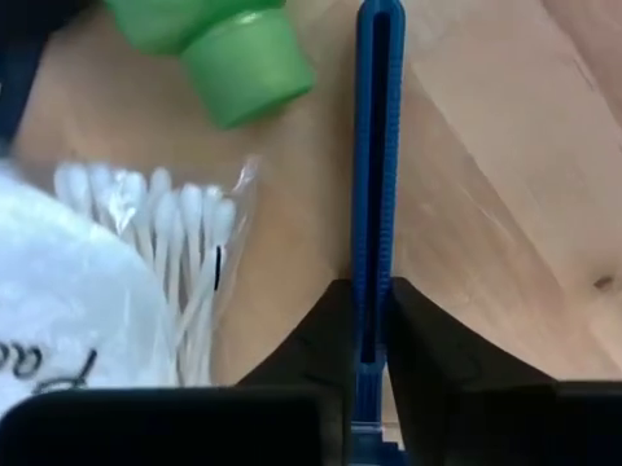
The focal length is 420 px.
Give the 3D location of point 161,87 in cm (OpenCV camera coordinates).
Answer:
(-2.8, -2.7, 8.0)

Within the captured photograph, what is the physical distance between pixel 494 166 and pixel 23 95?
9.2 cm

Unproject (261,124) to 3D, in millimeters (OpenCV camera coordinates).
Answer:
(-9, -21, 82)

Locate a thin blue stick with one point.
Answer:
[376,155]

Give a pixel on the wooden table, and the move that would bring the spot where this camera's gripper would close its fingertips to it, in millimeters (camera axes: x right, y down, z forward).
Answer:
(598,155), offset (39, -33, -29)

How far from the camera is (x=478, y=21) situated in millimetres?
74

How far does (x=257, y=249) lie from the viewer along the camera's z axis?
88 millimetres

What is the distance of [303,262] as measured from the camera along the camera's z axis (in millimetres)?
88

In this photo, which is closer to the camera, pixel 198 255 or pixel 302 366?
pixel 302 366

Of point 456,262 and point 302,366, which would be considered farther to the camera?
point 456,262

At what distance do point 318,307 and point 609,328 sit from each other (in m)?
0.07

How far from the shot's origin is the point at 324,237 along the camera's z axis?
0.09 metres

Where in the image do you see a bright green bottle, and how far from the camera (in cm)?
(228,53), 7.4 cm

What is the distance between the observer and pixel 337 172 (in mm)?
84

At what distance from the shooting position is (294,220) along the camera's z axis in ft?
0.28

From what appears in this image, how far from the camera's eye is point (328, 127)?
0.267ft

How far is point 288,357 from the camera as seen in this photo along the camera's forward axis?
67mm

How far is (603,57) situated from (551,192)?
0.03m

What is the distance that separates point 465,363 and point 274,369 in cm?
3.0
